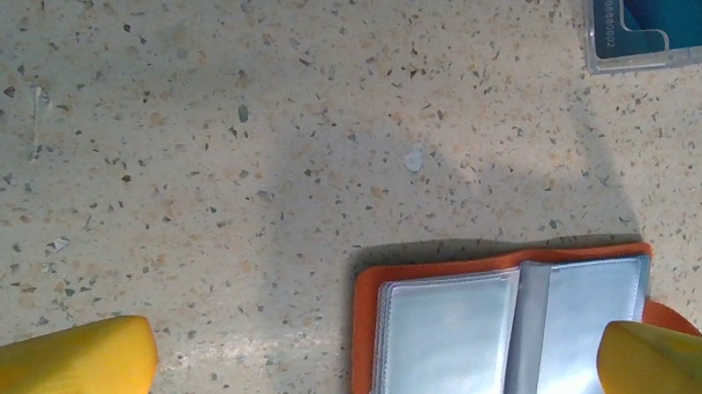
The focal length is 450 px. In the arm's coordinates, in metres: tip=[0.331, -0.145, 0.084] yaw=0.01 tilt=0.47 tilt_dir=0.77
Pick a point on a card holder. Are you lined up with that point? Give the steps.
Card holder: pixel (502, 353)
Going straight down, the gripper lands at: (305, 245)
Gap right in the picture ≈ 0.077 m
Gap up in the picture ≈ -0.050 m
Picture right, in the arm's axes = (cos(yaw), sin(yaw)) = (cos(0.01), sin(0.01)) = (1.000, 0.010)
Picture up, in the arm's axes = (-sin(yaw), cos(yaw)) = (-0.010, 1.000)
Move = gap right × picture right + gap up × picture up = 0.077 × (1.000, 0.010) + (-0.050) × (-0.010, 1.000) = (0.077, -0.049) m
Target = tip + move = (0.331, -0.145) + (0.077, -0.049) = (0.408, -0.194) m
Distance to move = √(0.077² + (-0.049)²) = 0.091 m
Lined up (within 0.02 m)? 0.091 ≥ 0.02, so no
